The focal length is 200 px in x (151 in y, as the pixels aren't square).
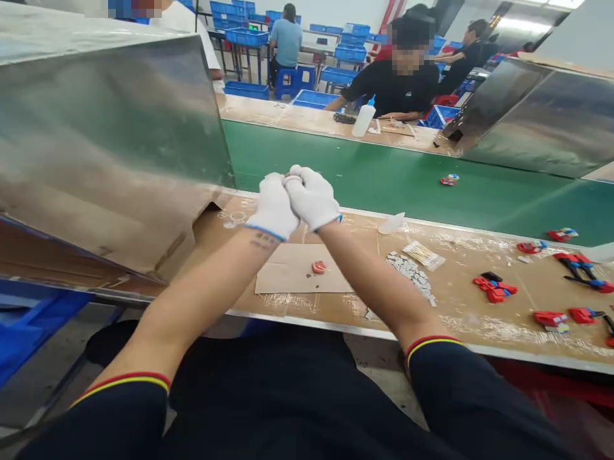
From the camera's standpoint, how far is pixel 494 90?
837 mm

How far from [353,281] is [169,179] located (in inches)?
13.99

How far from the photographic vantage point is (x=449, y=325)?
1.403 ft

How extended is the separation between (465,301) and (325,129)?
107.3 cm

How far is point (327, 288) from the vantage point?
439 millimetres

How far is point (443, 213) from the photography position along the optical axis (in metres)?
1.321

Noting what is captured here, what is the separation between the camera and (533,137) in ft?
3.265

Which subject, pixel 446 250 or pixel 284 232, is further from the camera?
pixel 446 250

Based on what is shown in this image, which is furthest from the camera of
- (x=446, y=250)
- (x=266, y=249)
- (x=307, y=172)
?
(x=446, y=250)

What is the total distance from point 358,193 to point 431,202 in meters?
0.442

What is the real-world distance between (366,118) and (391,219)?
735mm

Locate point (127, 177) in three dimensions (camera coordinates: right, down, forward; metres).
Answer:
(-0.230, -0.090, 0.251)

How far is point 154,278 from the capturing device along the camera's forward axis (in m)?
0.344

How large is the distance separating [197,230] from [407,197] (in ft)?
3.756

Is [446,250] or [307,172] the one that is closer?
[307,172]

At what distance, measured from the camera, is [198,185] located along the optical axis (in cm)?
40.1

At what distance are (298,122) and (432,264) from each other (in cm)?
103.5

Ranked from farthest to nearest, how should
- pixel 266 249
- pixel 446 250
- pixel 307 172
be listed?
pixel 446 250
pixel 307 172
pixel 266 249

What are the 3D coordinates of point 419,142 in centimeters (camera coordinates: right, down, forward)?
(58.8, -60.6, 107.4)

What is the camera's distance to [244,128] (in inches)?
37.93

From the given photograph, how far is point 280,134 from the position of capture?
0.996 metres

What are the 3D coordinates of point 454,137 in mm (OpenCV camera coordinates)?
(824, -683, 1147)
